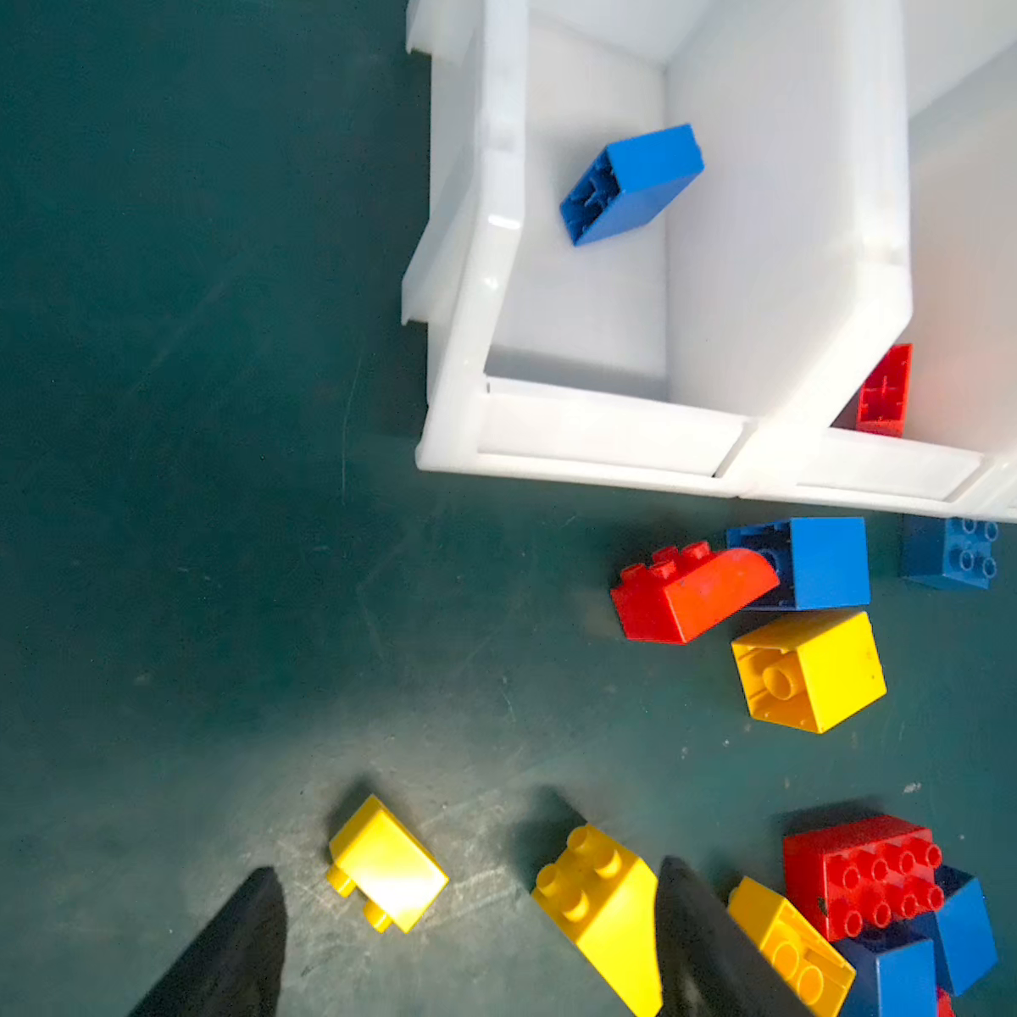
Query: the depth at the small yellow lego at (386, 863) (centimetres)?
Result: 16.8
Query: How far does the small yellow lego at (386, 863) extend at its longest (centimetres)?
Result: 3.4
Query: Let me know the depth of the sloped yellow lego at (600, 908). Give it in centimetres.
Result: 17.7
